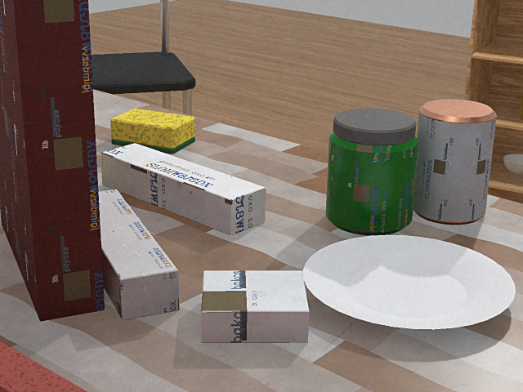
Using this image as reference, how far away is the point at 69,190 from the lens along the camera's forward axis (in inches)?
26.39

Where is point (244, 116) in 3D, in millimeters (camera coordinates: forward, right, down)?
(3971, -74, -350)

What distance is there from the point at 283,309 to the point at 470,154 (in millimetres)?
295

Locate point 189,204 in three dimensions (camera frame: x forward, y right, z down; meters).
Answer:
(0.886, -0.071, 0.008)

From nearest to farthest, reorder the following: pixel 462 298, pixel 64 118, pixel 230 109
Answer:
pixel 64 118 → pixel 462 298 → pixel 230 109

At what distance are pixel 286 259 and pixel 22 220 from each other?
9.23 inches

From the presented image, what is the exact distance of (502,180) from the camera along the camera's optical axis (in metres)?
2.301

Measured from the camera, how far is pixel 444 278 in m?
0.769

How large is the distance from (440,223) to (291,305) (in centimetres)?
27.5

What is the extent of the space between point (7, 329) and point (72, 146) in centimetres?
15.0

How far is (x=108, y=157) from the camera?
3.144ft

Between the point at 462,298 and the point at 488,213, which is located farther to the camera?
the point at 488,213

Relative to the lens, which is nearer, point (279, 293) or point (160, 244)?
point (279, 293)

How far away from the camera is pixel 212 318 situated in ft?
2.176

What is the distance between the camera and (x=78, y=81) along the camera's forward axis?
64.5cm

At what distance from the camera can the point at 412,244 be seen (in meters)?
0.813

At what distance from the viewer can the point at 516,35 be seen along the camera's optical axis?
2.321m
